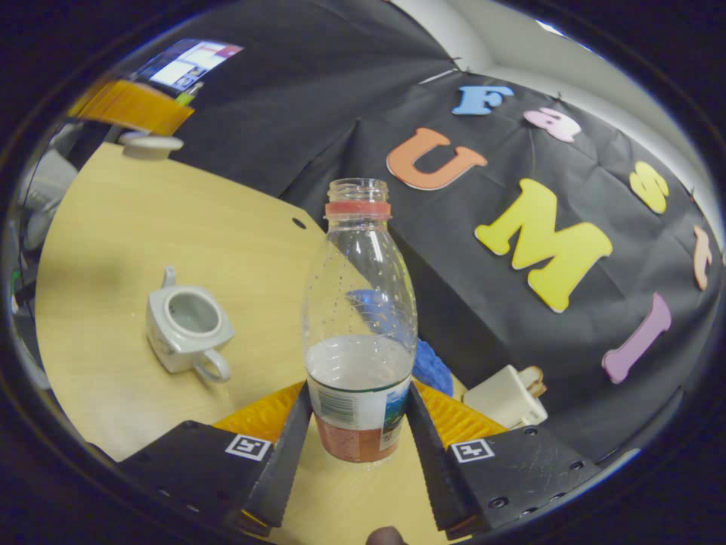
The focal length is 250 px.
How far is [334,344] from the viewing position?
3.76 inches

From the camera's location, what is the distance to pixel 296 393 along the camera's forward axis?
0.12m

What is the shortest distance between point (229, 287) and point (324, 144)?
0.94 m

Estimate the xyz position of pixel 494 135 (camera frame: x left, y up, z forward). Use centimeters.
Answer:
(-50.0, 60.1, 68.8)

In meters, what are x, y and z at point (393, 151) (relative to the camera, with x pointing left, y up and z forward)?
(-0.118, 0.538, 0.835)

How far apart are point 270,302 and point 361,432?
31.2 cm

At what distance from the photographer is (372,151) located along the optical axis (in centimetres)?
87.0

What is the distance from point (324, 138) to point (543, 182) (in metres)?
0.91

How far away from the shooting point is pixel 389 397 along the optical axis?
98 mm

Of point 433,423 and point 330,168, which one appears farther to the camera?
point 330,168

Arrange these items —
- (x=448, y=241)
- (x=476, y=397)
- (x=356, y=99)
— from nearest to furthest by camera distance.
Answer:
(x=476, y=397)
(x=448, y=241)
(x=356, y=99)

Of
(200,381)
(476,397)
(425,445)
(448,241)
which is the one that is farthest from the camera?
(448,241)

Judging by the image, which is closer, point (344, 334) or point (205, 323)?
point (344, 334)

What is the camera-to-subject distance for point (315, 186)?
99.9cm

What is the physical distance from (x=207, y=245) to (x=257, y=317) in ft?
0.64

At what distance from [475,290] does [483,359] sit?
0.715 feet

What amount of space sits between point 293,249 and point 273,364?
398 millimetres

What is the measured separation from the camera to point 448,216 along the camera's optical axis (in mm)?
692

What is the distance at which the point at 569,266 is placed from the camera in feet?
1.61

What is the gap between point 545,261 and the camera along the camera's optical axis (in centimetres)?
53.1

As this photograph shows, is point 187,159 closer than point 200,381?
No

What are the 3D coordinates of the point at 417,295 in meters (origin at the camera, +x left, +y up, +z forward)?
(-0.156, -0.075, 0.686)

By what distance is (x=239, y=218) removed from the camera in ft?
1.81
